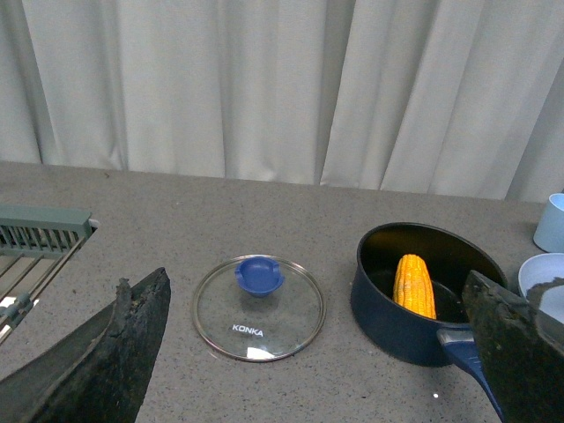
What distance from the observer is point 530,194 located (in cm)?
74.2

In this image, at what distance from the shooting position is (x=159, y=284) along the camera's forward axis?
9.0 centimetres

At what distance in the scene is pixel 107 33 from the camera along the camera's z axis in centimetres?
60.1

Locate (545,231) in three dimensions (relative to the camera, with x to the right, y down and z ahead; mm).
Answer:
(444, 24, 587)

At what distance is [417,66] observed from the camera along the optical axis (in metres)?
0.59

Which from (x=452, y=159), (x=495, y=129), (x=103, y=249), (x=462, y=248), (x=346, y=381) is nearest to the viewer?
(x=346, y=381)

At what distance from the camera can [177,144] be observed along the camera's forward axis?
2.290 ft

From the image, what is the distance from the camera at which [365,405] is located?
35.4cm

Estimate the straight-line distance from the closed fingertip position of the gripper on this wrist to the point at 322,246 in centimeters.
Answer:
46.9

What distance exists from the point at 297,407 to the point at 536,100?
0.66m

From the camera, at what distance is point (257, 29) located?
577mm

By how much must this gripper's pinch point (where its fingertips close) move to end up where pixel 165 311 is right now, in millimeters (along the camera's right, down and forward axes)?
(-42, 7, -8)

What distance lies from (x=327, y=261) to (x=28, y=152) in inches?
25.83

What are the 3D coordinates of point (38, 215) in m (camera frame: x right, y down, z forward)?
(-0.408, -0.003, 0.584)

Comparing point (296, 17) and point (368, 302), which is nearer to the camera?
point (368, 302)

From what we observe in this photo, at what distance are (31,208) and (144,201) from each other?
18.4 centimetres

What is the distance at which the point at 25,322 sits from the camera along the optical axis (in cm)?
41.4

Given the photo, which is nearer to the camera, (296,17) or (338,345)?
(338,345)

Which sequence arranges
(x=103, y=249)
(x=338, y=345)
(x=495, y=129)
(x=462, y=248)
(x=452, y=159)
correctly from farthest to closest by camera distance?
1. (x=452, y=159)
2. (x=495, y=129)
3. (x=103, y=249)
4. (x=462, y=248)
5. (x=338, y=345)

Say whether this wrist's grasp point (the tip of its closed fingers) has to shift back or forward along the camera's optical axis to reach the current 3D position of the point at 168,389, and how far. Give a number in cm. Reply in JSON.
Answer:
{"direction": "forward", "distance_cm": 25.2}

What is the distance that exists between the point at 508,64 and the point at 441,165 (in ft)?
0.66

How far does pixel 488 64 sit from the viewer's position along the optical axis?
59.4 cm

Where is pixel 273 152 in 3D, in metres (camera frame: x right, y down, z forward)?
(-0.016, -0.128, 0.695)

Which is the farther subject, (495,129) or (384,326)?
(495,129)

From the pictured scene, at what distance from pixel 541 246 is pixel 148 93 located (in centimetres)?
74.6

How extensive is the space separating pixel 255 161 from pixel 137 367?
2.142 feet

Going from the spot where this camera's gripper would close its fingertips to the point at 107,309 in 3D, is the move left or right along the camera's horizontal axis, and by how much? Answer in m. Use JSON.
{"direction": "left", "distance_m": 0.049}
